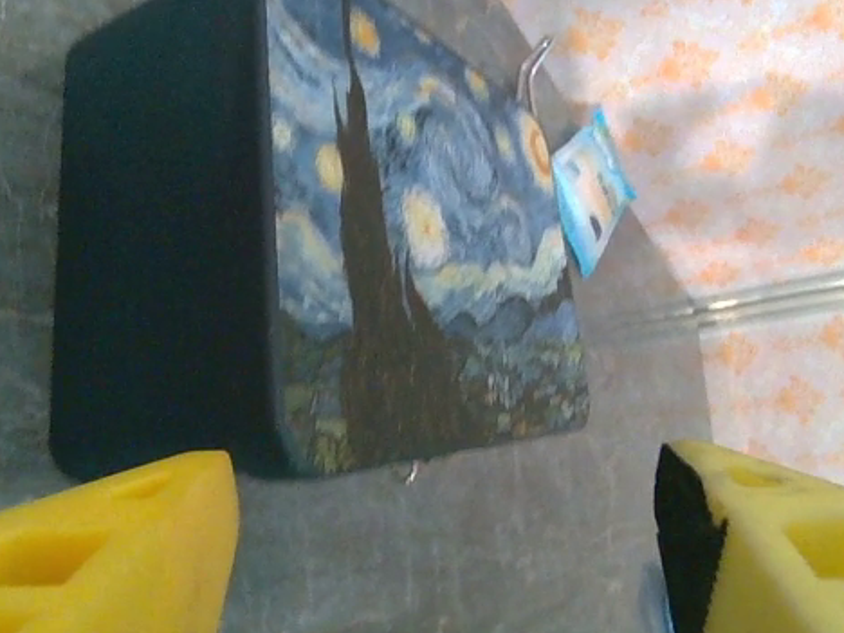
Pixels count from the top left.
The gripper's remaining advance to be level with the tin at [329, 219] is 72 mm.
The gripper is lined up with the tin at [329, 219] once it moves 28 mm left and 3 mm up.
